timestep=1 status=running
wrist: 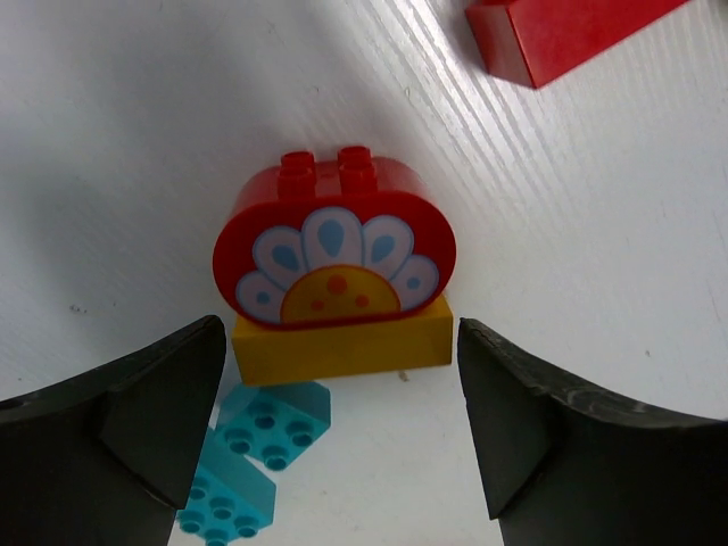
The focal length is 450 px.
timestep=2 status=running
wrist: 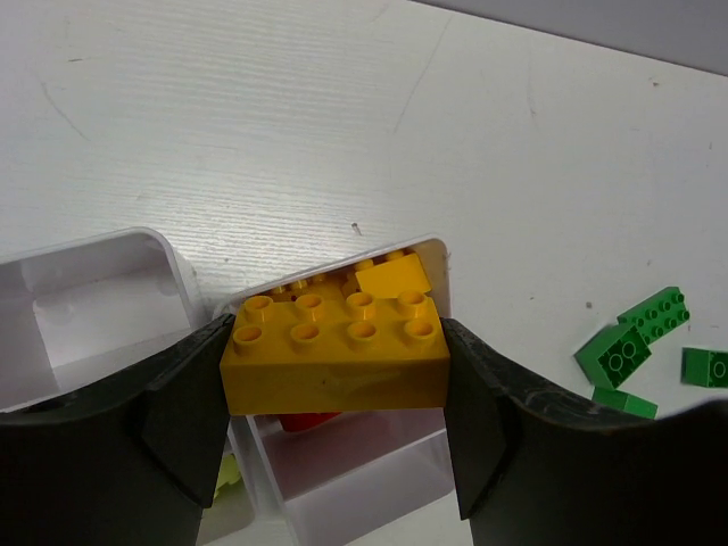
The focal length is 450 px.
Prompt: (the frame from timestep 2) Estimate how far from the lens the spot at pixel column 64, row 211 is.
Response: 25.9cm

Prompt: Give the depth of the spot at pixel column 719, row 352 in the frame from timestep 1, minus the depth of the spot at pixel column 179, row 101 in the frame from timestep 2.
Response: -9.2cm

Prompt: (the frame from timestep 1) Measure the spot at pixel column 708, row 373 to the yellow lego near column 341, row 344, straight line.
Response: 16.9cm

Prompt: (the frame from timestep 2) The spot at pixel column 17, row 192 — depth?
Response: 25.3cm

